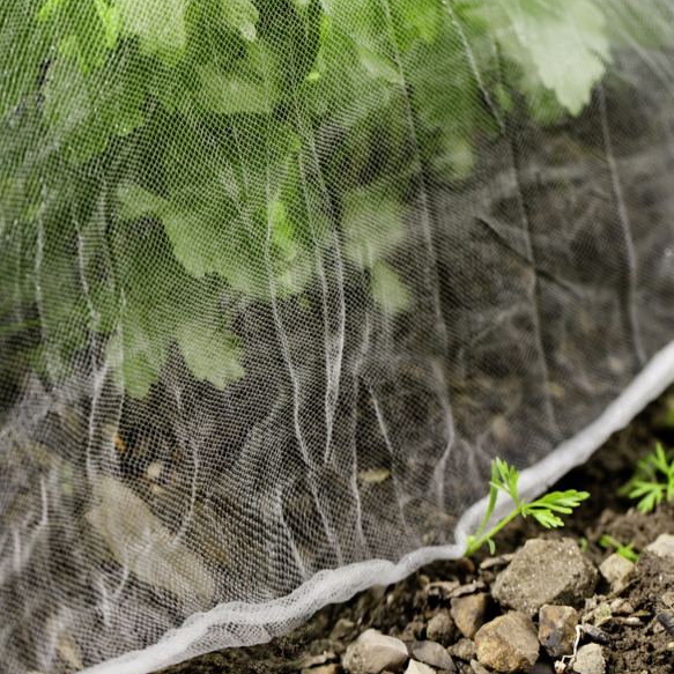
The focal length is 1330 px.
**Question:** quick q: the surface at 632,50 farther from cam than the stone in soil at pixel 546,577? (Y/N)
**Answer:** Y.

**Question:** quick q: the surface at 57,97 farther from cam than the small green sprout at pixel 531,509? (Y/N)
**Answer:** N.

**Question:** Straight-line distance, the serrated green leaf at pixel 235,208 to the small green sprout at pixel 531,509? Answer in centimeters.
**Answer:** Around 16 centimetres.

**Question:** The serrated green leaf at pixel 235,208 closer than 20 centimetres to the lens? (Y/N)
**Answer:** N.

**Question:** Report the depth value at the surface at 379,624. Answer in centimeters.
**Answer:** Around 47 centimetres.

**Question:** How far into the scene is the surface at 352,426, counting from the camera? Answer in centimeters.
**Answer:** Around 47 centimetres.

